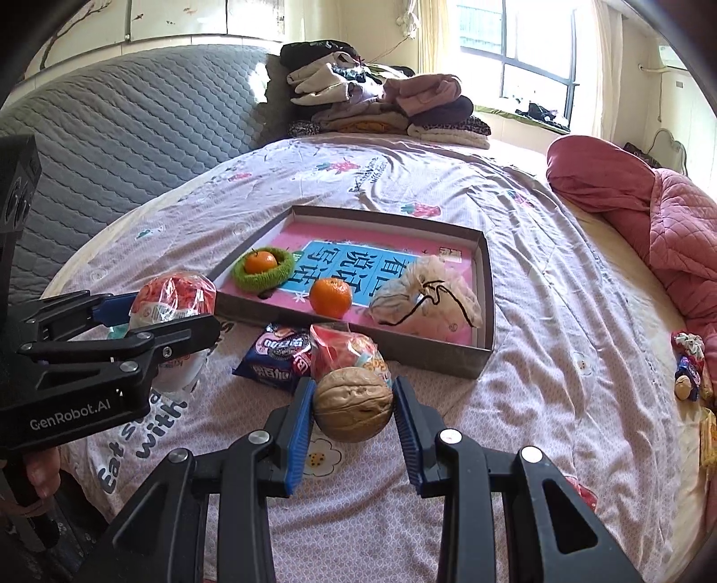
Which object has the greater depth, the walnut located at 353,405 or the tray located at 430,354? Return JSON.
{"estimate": "tray"}
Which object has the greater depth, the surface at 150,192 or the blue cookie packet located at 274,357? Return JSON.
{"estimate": "surface at 150,192"}
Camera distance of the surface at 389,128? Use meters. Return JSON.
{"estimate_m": 1.069}
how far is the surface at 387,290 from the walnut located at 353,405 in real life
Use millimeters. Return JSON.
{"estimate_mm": 175}
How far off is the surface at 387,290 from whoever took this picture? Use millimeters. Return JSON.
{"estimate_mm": 262}
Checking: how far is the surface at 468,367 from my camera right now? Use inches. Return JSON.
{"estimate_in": 8.3}
